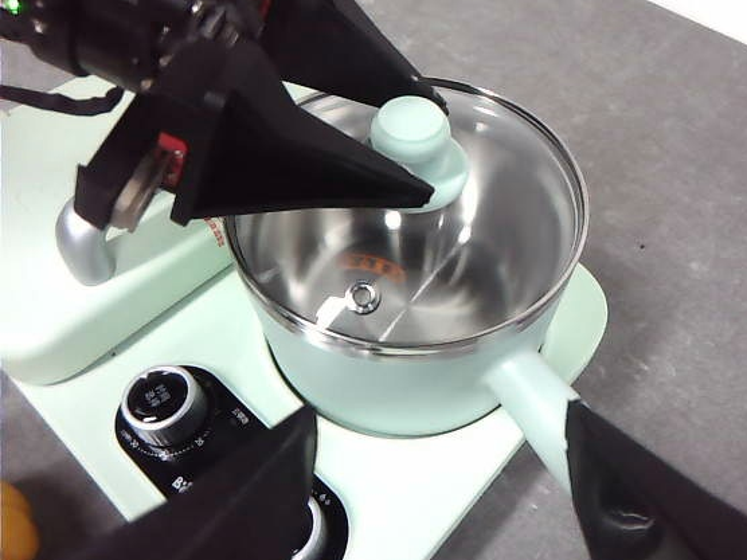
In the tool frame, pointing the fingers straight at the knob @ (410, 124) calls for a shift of 1.2cm left and 4.3cm up.
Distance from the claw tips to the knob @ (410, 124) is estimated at 13.9cm.
